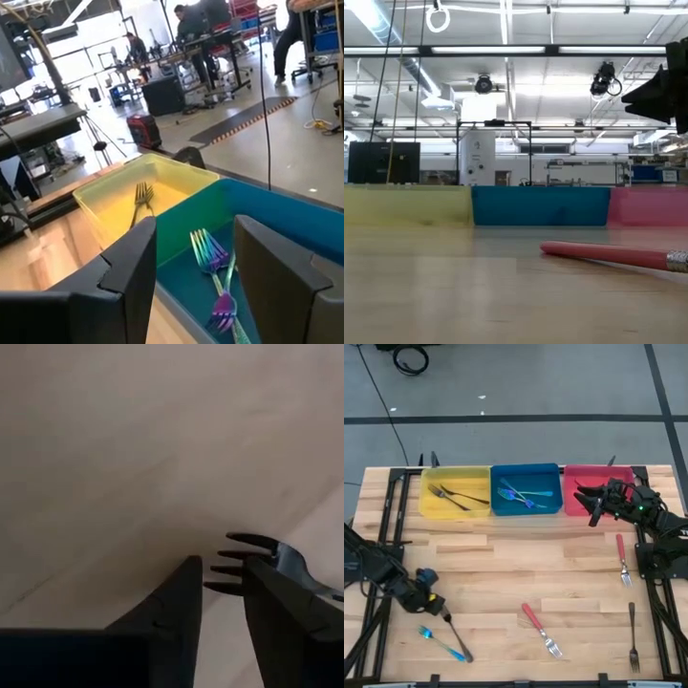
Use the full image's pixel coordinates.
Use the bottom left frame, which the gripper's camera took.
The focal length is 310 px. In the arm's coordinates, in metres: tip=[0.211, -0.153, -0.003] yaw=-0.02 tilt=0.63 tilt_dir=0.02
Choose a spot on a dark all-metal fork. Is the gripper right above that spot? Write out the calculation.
Dark all-metal fork: at (290, 566)
Going straight down, the gripper lands at: (209, 562)
Offset right in the picture ≈ 0.045 m
Offset up in the picture ≈ -0.013 m
Picture right, in the arm's axes = (cos(yaw), sin(yaw)) = (cos(-0.02), sin(-0.02)) = (1.000, -0.020)
Picture up, in the arm's axes = (-sin(yaw), cos(yaw)) = (0.020, 1.000)
Move = offset right · picture right + offset up · picture up = 0.045 · (1.000, -0.020) + (-0.013) · (0.020, 1.000) = (0.045, -0.014) m
New position = tip + move = (0.211, -0.153) + (0.045, -0.014) = (0.256, -0.167) m
Length of the move = √(0.045² + (-0.014)²) = 0.047 m
Lined up (within 0.02 m)? 0.047 ≥ 0.02, so no
